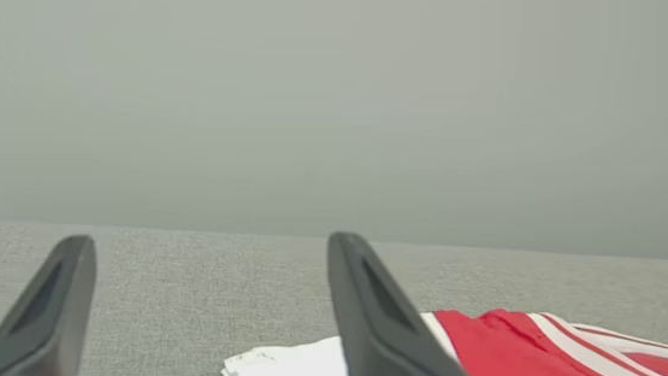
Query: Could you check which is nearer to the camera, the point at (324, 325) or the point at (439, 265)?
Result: the point at (324, 325)
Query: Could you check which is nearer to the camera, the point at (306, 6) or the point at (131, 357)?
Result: the point at (131, 357)
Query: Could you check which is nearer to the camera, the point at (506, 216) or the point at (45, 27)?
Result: the point at (45, 27)
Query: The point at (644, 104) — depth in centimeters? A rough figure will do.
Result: around 66 centimetres
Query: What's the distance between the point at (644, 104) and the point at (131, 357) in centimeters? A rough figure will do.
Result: around 58 centimetres
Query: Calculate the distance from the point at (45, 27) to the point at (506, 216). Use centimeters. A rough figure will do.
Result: around 52 centimetres
